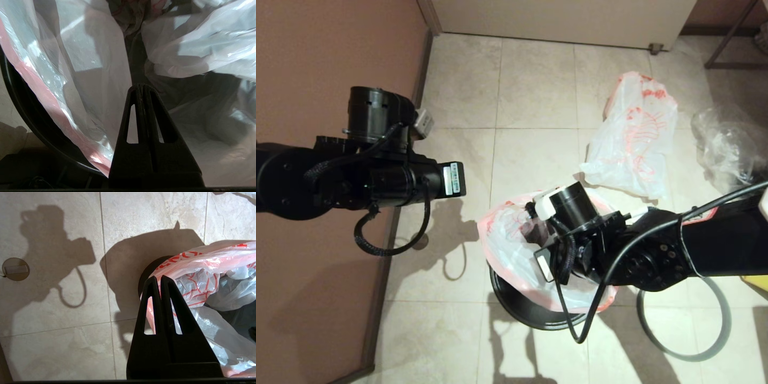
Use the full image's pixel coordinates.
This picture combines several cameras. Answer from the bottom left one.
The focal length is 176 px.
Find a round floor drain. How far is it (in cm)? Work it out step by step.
Location: (15, 268)
Opposite edges: (15, 257), (15, 280)
Span in the image = 280 - 257 = 23 px
Real span ≈ 5.9 cm
Depth = focal length * real span / span in the image = 176 * 5.9 / 23 = 45.1 cm
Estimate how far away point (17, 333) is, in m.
0.49
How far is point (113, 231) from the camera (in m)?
0.47
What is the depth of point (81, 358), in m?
0.55
